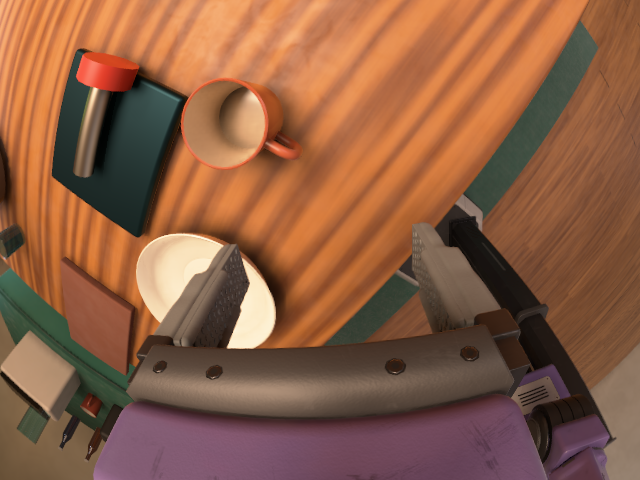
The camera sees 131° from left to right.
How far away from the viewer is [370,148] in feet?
1.093

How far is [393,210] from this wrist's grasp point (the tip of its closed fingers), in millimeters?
243

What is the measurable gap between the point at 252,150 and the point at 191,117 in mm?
89

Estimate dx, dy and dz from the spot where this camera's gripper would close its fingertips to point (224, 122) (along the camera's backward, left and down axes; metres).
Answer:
(-0.165, 0.123, -0.157)

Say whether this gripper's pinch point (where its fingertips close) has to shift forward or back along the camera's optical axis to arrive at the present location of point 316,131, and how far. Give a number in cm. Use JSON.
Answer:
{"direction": "forward", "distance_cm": 17.3}

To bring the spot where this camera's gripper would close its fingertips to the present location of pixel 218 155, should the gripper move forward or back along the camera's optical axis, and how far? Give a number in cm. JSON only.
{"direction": "forward", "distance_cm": 12.9}

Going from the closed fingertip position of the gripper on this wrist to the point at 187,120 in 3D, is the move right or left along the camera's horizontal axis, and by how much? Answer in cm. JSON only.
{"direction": "left", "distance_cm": 13.5}

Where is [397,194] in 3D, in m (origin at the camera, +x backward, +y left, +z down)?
(-0.360, -0.103, -0.060)

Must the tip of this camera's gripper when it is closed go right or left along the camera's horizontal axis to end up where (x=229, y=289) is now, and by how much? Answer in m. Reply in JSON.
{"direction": "left", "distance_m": 0.048}

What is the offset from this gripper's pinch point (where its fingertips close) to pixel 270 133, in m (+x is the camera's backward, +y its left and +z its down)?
(-0.105, 0.051, -0.113)

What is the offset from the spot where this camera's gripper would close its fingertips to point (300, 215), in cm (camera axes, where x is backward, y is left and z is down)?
(-22.9, 3.0, -4.2)

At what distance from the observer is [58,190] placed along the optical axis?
37.5 centimetres

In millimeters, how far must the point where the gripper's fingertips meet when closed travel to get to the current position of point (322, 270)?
273

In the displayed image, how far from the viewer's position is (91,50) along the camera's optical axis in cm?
26.0

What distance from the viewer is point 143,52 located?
272 millimetres

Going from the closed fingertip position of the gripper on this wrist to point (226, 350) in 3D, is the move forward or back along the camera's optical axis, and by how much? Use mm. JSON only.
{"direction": "back", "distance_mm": 86}

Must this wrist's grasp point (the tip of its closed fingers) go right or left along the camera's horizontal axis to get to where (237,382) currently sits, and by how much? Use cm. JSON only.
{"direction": "left", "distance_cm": 2.2}

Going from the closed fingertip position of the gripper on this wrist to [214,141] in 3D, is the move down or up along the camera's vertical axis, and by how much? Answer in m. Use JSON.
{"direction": "up", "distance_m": 0.123}

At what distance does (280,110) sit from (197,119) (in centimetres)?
9.4

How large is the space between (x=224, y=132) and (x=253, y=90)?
0.121m
